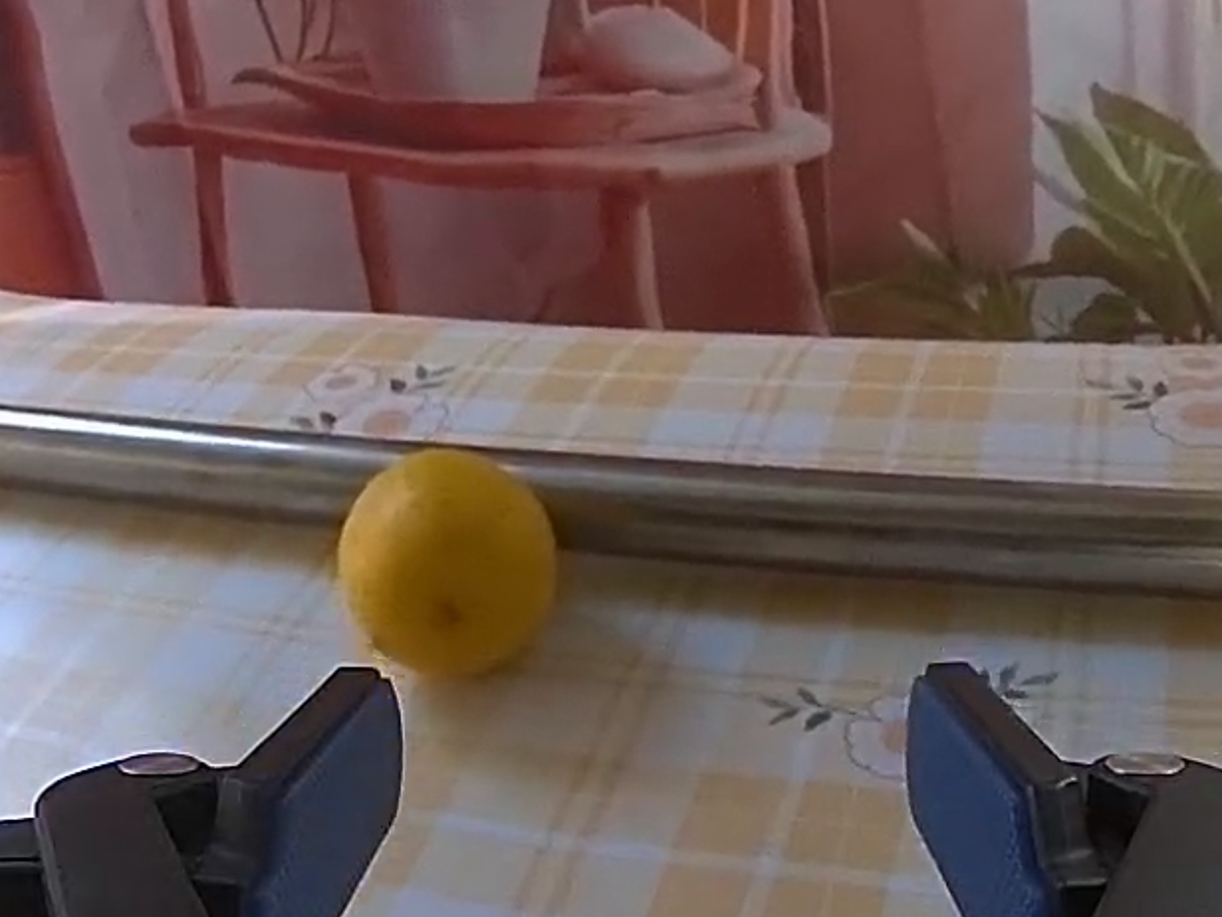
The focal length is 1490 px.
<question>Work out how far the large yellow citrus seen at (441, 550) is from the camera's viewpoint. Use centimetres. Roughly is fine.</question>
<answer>35 centimetres</answer>
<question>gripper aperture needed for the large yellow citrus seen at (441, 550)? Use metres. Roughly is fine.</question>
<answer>0.05 metres</answer>
